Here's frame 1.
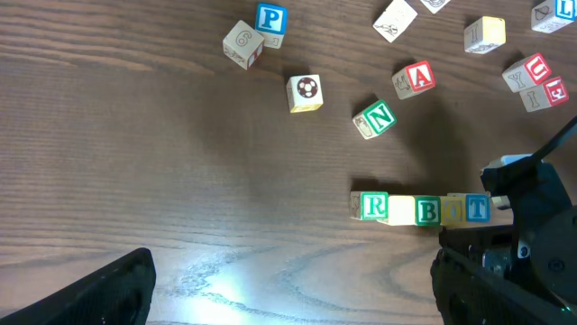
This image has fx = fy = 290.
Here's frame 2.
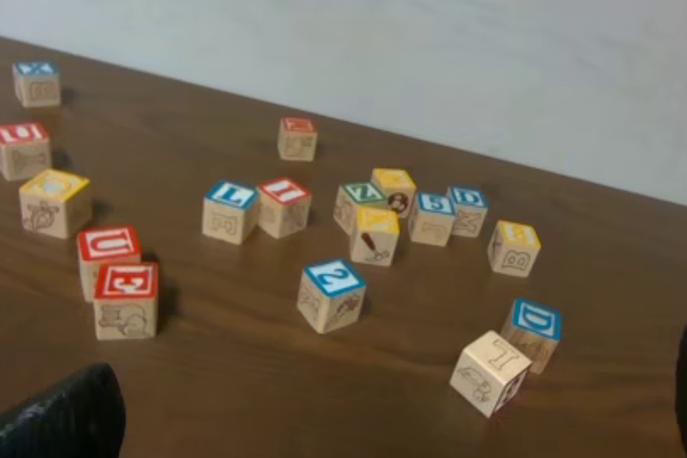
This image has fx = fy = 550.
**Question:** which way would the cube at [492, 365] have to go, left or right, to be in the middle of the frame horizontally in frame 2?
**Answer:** Left.

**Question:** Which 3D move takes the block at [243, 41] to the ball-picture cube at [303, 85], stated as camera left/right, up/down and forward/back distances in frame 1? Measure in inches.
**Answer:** 2.3 inches to the right, 1.6 inches down, 0.2 inches forward.

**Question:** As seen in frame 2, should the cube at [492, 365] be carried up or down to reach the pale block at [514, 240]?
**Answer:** Up.

